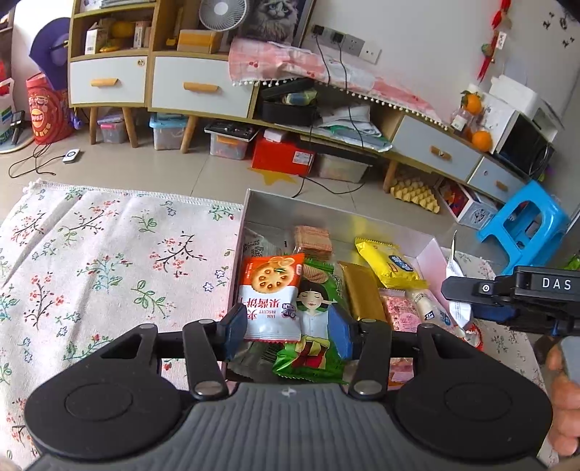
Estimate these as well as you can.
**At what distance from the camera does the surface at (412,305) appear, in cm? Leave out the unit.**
23.6

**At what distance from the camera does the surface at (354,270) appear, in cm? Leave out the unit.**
25.5

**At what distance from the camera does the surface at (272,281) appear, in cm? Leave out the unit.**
19.8

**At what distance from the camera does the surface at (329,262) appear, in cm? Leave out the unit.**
28.8

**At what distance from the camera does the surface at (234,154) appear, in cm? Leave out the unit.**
98.8

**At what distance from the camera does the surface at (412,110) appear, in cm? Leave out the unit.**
83.2

